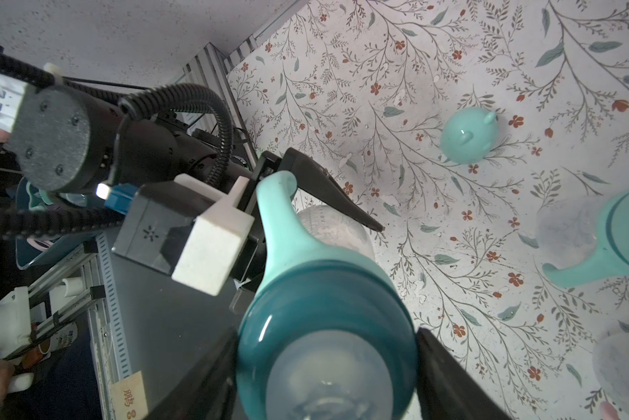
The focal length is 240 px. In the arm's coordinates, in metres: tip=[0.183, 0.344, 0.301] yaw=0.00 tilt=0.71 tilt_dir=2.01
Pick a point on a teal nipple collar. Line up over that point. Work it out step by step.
Teal nipple collar: pixel (320, 293)
Where the gripper would land: (328, 343)
Offset right in the picture ≈ 0.004 m
Offset up in the picture ≈ 0.022 m
Picture right, in the arm's axes = (cos(yaw), sin(yaw)) = (cos(0.00), sin(0.00)) = (1.000, 0.000)
Picture up, in the arm's axes = (-sin(yaw), cos(yaw)) = (0.000, 1.000)
Move = offset right × picture right + offset up × picture up = 0.004 × (1.000, 0.000) + 0.022 × (0.000, 1.000) = (0.004, 0.022) m
Goal = tip + move = (0.183, 0.344) + (0.004, 0.022) = (0.187, 0.366) m
Distance to move = √(0.004² + 0.022²) = 0.022 m
Lined up before moving (within 0.02 m)? 0.022 ≥ 0.02, so no
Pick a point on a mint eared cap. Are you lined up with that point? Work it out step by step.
Mint eared cap: pixel (469, 135)
Where the gripper would land: (328, 343)
Offset right in the picture ≈ 0.105 m
Offset up in the picture ≈ 0.171 m
Picture right, in the arm's axes = (cos(yaw), sin(yaw)) = (cos(0.00), sin(0.00)) = (1.000, 0.000)
Picture up, in the arm's axes = (-sin(yaw), cos(yaw)) = (0.000, 1.000)
Move = offset right × picture right + offset up × picture up = 0.105 × (1.000, 0.000) + 0.171 × (0.000, 1.000) = (0.105, 0.171) m
Goal = tip + move = (0.183, 0.344) + (0.105, 0.171) = (0.288, 0.515) m
Distance to move = √(0.105² + 0.171²) = 0.201 m
Lined up (within 0.02 m)? 0.201 ≥ 0.02, so no
